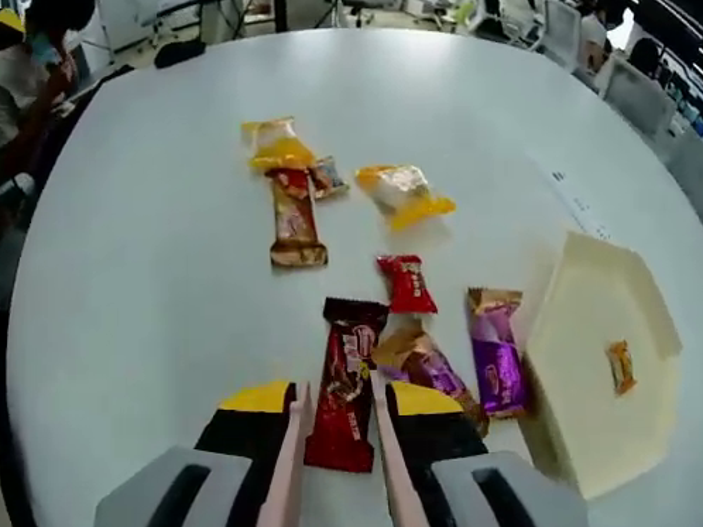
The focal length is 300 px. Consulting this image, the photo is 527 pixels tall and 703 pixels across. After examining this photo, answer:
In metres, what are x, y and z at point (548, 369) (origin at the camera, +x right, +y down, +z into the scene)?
(0.131, 0.073, 0.159)

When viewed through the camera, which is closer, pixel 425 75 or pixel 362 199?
pixel 362 199

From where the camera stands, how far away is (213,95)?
0.296m

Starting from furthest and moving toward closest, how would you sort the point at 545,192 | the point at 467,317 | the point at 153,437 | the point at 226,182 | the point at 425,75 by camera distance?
the point at 425,75, the point at 545,192, the point at 226,182, the point at 467,317, the point at 153,437

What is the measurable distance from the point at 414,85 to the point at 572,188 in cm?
23.7

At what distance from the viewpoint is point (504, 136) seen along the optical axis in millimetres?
296

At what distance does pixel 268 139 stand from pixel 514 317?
23.1 cm

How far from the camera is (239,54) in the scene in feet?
1.220

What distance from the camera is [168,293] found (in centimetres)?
17.1

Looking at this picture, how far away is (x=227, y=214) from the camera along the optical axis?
206 mm

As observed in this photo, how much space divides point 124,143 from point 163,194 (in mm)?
127

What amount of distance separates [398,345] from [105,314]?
0.197m

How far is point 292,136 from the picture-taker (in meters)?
0.223

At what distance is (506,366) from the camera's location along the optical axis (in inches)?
5.82

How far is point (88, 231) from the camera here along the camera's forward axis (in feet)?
0.610

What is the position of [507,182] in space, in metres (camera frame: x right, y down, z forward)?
(0.151, -0.075, 0.252)

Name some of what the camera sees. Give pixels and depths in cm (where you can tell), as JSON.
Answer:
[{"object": "small red packet", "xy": [410, 284], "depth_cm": 17.4}, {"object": "brown bar", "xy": [295, 232], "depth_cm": 18.8}, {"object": "purple-and-gold wrapper", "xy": [429, 372], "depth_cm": 13.7}, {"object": "white worktop", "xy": [140, 263], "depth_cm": 17.8}, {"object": "cream hexagonal container", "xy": [599, 362]}, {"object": "yellow packet", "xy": [277, 147], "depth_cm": 21.8}]

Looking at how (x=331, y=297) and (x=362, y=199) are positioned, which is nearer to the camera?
(x=331, y=297)
